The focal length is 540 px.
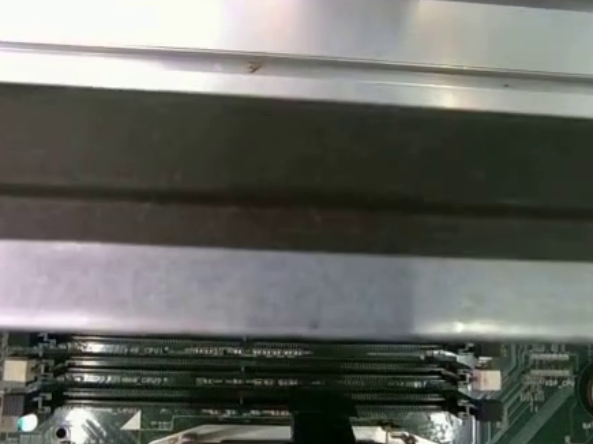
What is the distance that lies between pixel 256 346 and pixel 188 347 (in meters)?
0.023

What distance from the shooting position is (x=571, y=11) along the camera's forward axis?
23.9cm

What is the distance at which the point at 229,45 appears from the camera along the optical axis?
0.221 metres

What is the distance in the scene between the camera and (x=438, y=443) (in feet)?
0.625

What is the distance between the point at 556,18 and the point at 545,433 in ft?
0.571

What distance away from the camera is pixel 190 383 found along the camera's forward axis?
0.184m

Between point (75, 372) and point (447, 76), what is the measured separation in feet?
0.605

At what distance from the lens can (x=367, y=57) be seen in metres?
0.228

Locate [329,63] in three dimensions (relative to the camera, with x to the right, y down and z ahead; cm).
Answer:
(1.4, -6.7, 22.5)

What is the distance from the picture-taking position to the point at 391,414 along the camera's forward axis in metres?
0.185

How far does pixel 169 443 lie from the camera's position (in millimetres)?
181

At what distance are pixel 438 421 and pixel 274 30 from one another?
0.164 meters

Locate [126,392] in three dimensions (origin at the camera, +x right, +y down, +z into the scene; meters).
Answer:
(-0.058, 0.058, 0.182)

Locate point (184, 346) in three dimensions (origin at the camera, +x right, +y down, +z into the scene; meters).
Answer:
(-0.038, 0.042, 0.184)

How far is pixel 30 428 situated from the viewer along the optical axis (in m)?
0.172

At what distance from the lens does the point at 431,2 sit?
234mm

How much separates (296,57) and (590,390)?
0.169m

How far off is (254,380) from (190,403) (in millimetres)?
23
